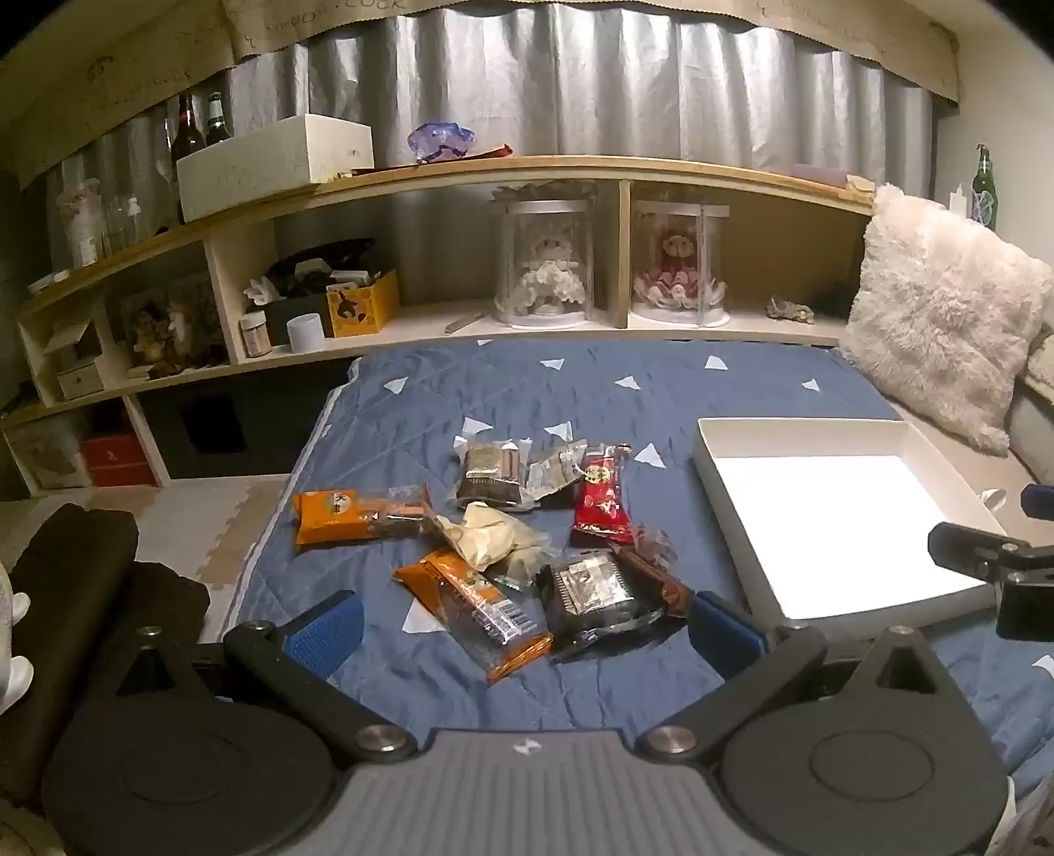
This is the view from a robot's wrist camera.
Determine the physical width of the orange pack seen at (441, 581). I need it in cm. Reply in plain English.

To fit around the orange pack seen at (441, 581), the fingers should spread 4.9 cm.

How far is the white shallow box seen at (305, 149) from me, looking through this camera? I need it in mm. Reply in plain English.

The camera sees the white shallow box seen at (305, 149) at a depth of 563 mm.

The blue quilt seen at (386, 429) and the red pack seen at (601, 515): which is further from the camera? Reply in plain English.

Looking at the blue quilt seen at (386, 429) and the red pack seen at (601, 515), the one further back is the blue quilt.

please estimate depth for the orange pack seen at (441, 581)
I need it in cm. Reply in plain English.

Looking through the camera, the orange pack seen at (441, 581) is about 36.9 cm away.

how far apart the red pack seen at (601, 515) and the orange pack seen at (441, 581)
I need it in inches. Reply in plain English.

The actual distance between the red pack seen at (601, 515) and the orange pack seen at (441, 581) is close to 6.4 in.

